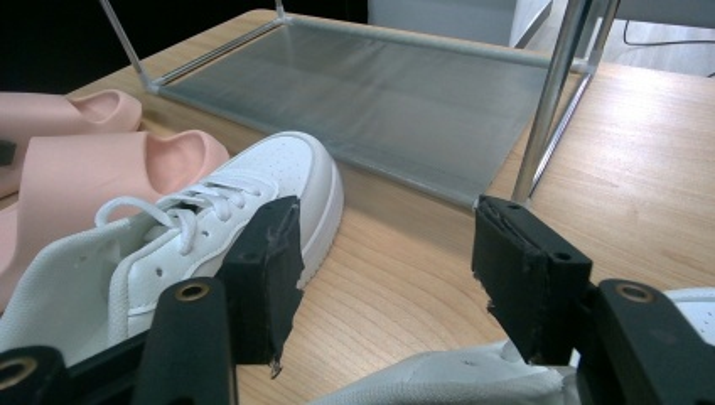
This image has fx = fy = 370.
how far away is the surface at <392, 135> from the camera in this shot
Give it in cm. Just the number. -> 35.6
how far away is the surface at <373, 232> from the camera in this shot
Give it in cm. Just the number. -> 27.6
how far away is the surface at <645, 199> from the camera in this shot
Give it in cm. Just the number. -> 27.2
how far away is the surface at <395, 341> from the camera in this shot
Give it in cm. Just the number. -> 21.6
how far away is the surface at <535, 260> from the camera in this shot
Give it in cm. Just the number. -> 7.3
